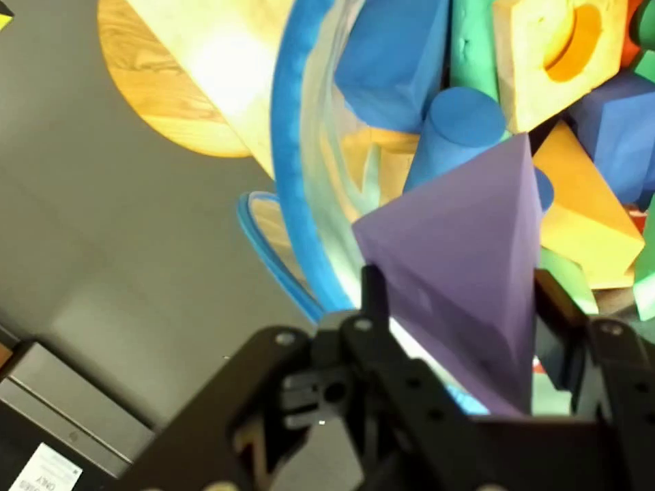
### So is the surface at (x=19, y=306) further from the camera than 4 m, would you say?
Nope

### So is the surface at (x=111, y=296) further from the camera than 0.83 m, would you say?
Yep

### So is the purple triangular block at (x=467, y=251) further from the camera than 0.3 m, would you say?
Nope

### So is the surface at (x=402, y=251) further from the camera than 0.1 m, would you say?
Yep

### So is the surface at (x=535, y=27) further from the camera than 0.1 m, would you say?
Yep

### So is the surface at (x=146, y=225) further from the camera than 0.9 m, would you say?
Yep

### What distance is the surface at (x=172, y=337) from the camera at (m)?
2.16

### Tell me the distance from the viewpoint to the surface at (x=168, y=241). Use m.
1.84

